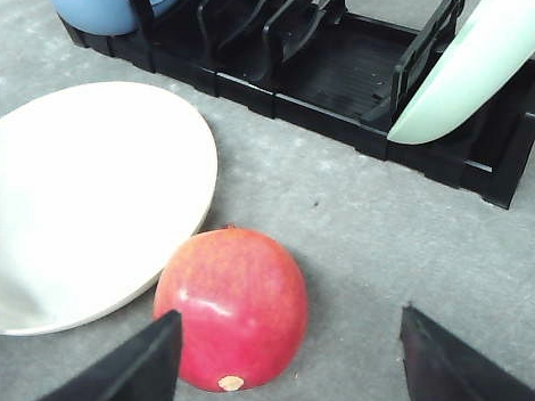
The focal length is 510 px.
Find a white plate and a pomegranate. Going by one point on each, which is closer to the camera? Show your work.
White plate: at (60, 212), depth ≈ 36.7 cm
Pomegranate: at (236, 286), depth ≈ 23.4 cm
Depths: 23.4 < 36.7
Closer: pomegranate
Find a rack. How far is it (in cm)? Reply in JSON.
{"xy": [311, 64], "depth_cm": 41.1}
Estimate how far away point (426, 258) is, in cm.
30.7
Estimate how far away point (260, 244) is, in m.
0.255
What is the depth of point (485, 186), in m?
0.318
